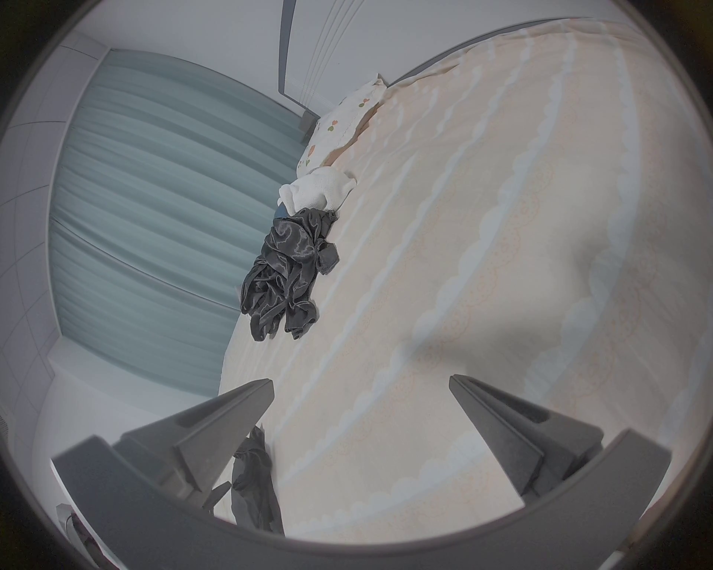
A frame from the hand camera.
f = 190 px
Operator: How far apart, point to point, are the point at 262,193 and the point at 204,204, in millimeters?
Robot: 465 millimetres
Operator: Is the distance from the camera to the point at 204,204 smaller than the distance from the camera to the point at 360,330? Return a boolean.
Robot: false
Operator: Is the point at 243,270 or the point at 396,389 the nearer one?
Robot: the point at 396,389
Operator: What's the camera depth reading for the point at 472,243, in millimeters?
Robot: 125 millimetres
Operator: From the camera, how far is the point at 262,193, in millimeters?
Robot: 1309 millimetres
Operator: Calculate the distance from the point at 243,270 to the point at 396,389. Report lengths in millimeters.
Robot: 1722 millimetres
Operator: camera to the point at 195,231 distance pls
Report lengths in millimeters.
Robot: 1209 millimetres
